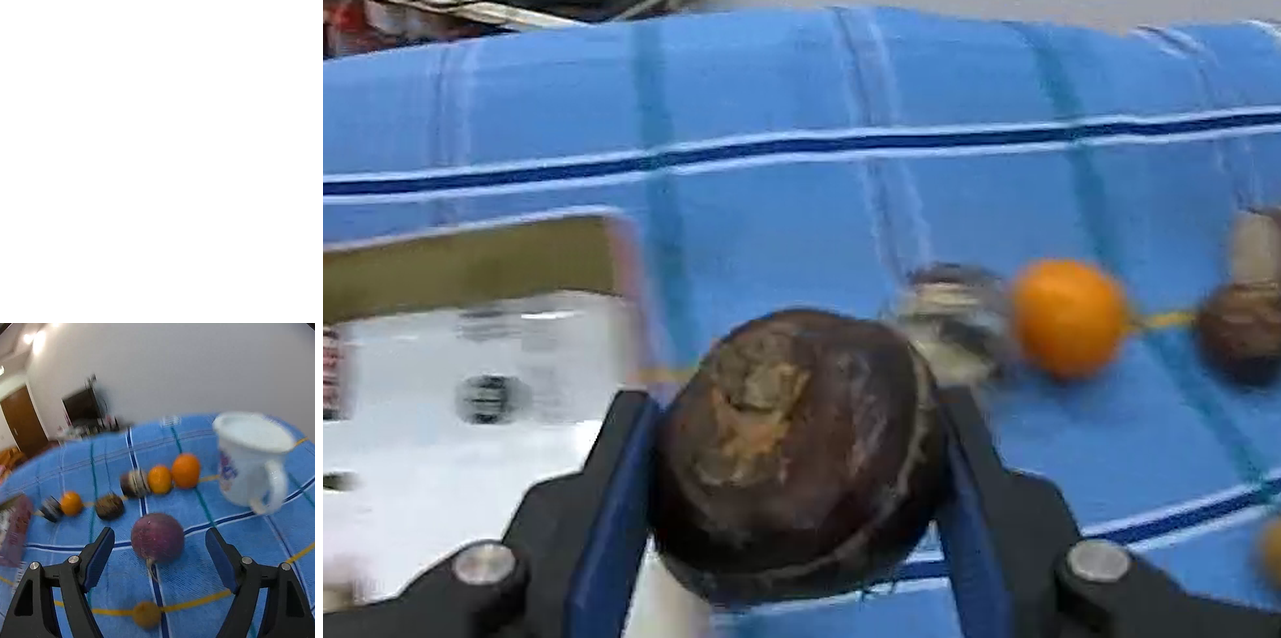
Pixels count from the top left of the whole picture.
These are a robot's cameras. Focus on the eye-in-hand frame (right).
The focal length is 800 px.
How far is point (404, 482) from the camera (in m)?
0.20
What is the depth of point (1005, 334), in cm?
22.0
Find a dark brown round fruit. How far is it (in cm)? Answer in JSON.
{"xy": [796, 446], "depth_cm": 9.7}
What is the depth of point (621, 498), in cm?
9.2
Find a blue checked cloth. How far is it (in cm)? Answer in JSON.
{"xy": [790, 128], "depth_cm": 28.6}
